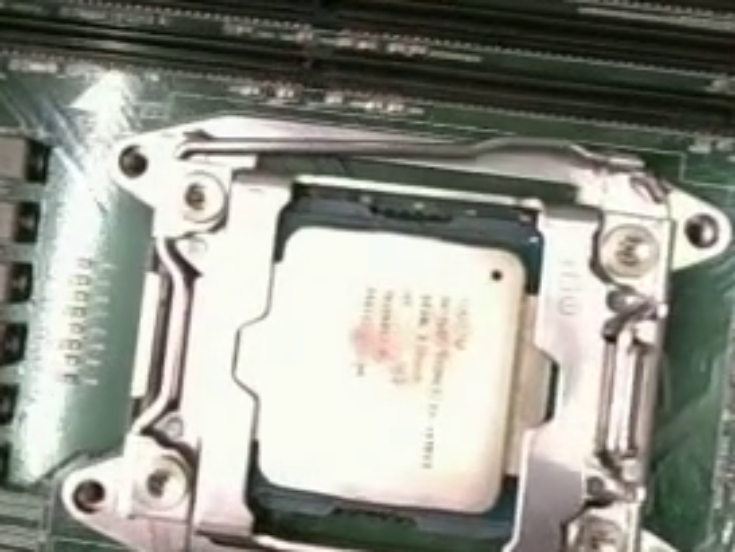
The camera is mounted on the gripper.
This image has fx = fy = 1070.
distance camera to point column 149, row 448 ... 0.172 m
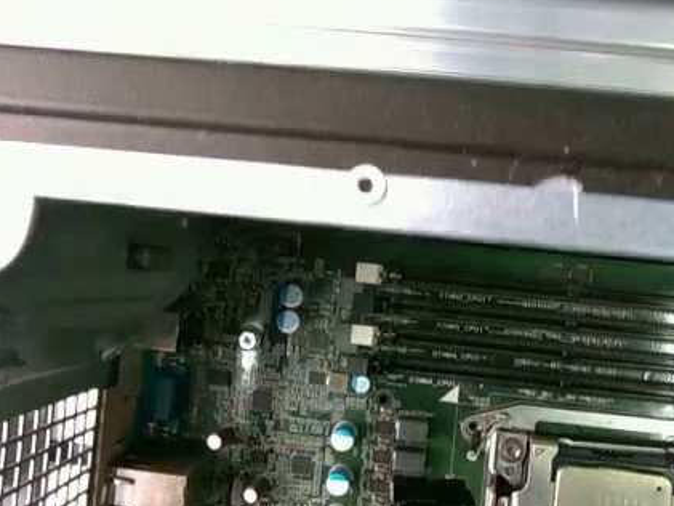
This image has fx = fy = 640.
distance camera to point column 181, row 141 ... 0.079 m
